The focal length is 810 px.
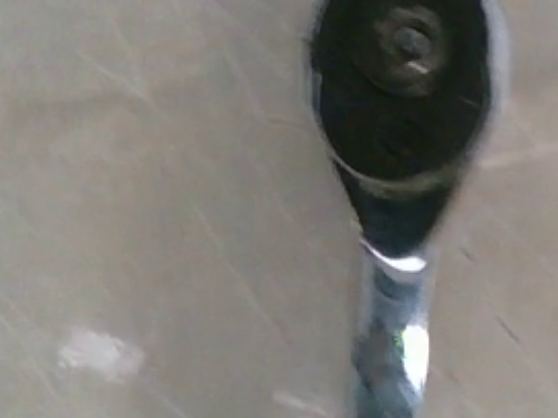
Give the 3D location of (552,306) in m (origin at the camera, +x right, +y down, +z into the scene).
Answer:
(0.044, 0.016, 0.125)

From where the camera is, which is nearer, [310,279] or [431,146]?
[431,146]

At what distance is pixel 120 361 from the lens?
5.35 inches

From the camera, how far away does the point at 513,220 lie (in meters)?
0.122

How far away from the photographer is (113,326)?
0.134 m

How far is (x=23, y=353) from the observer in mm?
137

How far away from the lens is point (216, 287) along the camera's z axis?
0.130 meters

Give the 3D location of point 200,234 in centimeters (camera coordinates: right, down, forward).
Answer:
(-1.2, 0.4, 12.8)

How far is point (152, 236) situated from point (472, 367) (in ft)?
0.182

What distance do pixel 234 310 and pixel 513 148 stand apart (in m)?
0.051

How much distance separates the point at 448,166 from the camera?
0.103 m

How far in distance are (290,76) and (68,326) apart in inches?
2.14

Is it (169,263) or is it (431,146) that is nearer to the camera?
(431,146)

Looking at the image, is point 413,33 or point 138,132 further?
point 138,132

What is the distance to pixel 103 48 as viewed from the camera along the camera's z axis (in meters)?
0.120

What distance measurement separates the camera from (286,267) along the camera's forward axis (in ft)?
0.419

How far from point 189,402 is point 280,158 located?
0.045m

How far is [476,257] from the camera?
0.124 metres

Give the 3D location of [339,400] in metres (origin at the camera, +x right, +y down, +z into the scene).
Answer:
(0.010, 0.032, 0.135)

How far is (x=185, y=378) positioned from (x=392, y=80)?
64 millimetres
